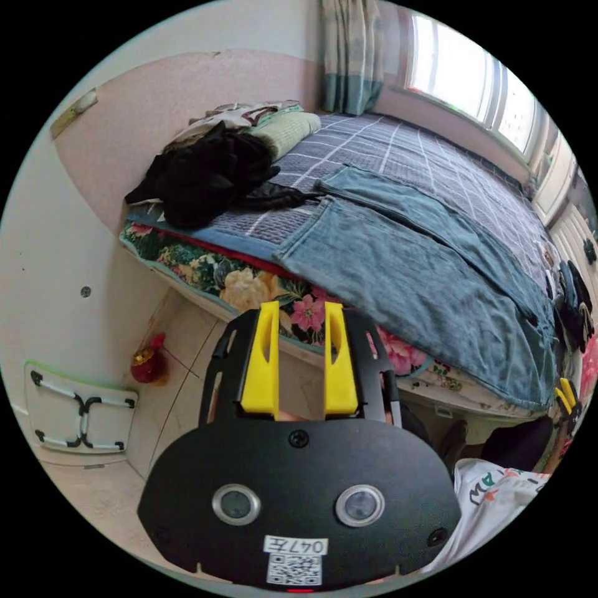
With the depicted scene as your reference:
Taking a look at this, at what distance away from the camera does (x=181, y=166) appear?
0.855 feet

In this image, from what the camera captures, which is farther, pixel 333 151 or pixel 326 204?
pixel 333 151

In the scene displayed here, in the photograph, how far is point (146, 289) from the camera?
2.031 ft

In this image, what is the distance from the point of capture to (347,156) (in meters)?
0.488

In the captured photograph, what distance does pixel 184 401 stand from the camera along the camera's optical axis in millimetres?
647

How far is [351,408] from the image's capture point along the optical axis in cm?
6.1

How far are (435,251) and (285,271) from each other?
0.949 ft

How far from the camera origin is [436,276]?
0.249 metres

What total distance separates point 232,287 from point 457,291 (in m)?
0.397

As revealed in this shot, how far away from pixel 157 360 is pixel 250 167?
0.874m

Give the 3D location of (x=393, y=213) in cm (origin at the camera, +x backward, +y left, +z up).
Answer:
(-31.9, -19.9, 19.3)

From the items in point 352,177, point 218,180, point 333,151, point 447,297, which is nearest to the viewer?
point 447,297

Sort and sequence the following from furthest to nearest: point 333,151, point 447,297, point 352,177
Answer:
point 333,151 > point 352,177 > point 447,297

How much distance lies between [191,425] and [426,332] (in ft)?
3.146

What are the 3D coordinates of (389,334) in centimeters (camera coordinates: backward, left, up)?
(-23.4, -13.0, -4.6)

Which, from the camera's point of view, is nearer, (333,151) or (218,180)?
(218,180)

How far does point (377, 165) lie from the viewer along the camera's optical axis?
0.456m

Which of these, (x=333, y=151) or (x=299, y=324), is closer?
(x=299, y=324)

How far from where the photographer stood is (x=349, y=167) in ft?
1.368

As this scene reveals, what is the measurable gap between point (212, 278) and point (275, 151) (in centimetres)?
43.3

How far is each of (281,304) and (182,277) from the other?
0.227m

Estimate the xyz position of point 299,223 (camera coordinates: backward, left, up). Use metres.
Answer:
(-0.310, 0.002, 0.150)

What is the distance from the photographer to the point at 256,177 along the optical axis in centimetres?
34.4
